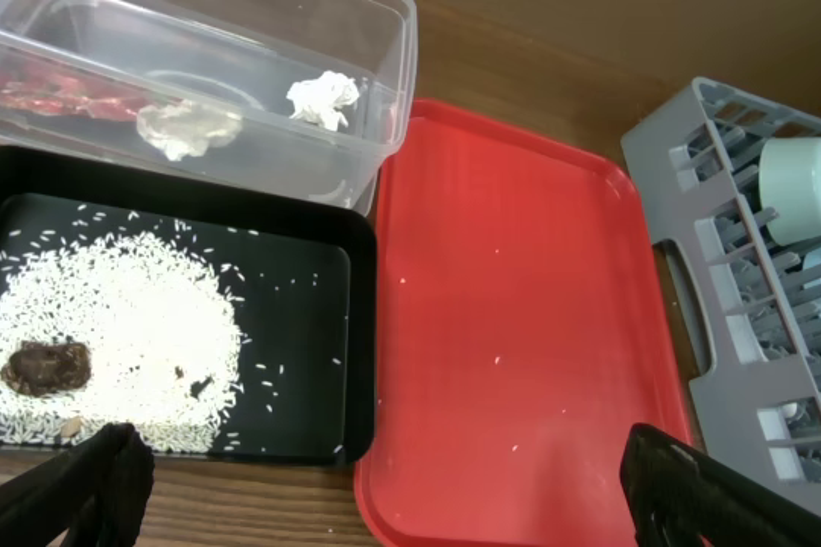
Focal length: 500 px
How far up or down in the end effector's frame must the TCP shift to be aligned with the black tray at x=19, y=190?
It's 0.024m down.
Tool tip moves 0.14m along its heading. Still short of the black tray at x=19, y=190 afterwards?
yes
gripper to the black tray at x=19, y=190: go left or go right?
The black tray at x=19, y=190? left.
